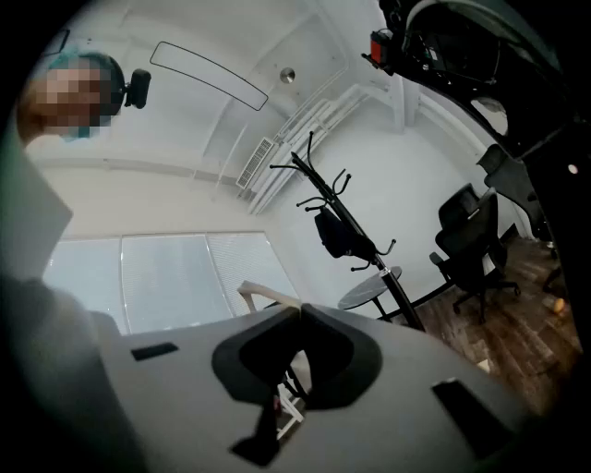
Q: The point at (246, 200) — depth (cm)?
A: I'd estimate 270.6 cm.
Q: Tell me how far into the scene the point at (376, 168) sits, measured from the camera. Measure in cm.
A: 163.0 cm, roughly.
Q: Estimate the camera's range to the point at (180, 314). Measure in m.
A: That's 1.064 m.
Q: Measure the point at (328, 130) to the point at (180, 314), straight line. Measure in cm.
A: About 293.3 cm apart.
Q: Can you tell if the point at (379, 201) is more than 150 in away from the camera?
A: No
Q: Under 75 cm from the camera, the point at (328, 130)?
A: No
